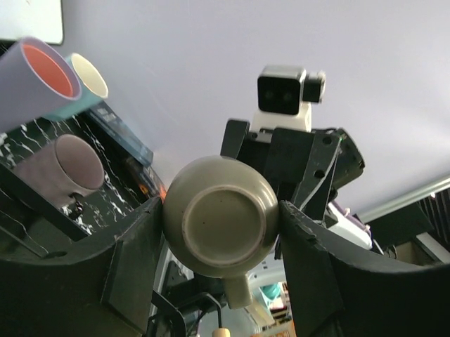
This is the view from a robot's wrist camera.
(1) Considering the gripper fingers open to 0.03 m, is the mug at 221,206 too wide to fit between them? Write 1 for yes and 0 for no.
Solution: 1
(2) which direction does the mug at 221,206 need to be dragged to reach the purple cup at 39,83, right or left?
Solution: left
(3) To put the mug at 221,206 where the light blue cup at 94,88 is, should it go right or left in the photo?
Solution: left
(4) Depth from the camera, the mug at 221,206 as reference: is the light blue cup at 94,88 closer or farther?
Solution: farther
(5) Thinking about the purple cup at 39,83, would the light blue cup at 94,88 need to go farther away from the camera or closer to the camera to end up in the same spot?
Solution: closer
